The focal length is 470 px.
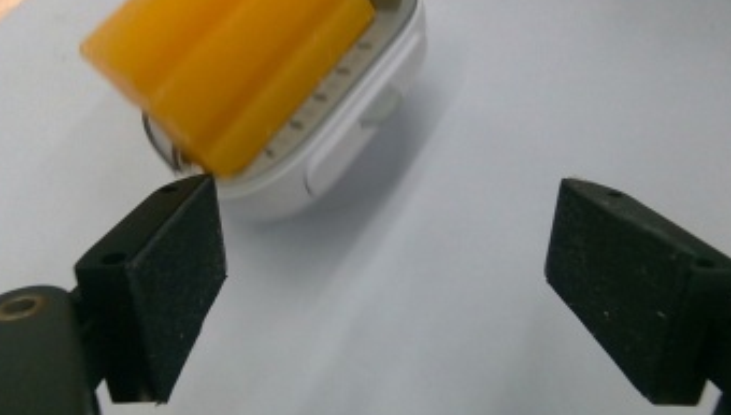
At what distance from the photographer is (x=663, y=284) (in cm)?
7.8

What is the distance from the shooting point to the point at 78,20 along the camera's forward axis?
0.273m

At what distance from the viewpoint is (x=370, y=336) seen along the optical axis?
202mm

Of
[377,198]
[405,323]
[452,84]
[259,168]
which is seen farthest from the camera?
[452,84]

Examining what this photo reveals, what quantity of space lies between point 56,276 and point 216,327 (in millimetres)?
82

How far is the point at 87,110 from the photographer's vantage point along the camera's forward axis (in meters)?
0.249

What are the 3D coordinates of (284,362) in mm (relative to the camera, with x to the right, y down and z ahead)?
(-35, 67, 199)

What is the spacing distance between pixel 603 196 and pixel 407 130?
0.151 metres

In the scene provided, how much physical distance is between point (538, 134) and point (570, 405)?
127 millimetres

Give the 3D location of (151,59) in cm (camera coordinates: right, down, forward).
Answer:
(-7.0, -4.8, 15.1)

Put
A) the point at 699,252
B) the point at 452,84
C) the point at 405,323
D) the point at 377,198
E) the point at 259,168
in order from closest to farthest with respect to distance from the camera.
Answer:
the point at 699,252, the point at 259,168, the point at 405,323, the point at 377,198, the point at 452,84

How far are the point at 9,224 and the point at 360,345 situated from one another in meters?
0.182

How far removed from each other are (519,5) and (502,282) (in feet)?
0.530

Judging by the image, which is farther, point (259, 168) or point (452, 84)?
point (452, 84)

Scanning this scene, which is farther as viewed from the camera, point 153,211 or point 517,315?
point 517,315

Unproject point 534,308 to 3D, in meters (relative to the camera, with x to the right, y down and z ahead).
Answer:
(0.074, 0.044, 0.205)

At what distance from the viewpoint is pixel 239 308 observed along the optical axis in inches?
8.19

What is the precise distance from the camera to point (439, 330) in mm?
203

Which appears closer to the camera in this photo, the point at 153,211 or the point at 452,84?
the point at 153,211

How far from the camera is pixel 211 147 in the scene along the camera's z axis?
6.63 inches

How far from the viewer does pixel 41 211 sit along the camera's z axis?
0.227 m

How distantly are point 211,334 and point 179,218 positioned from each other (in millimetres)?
133

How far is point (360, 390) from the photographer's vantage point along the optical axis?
0.637ft
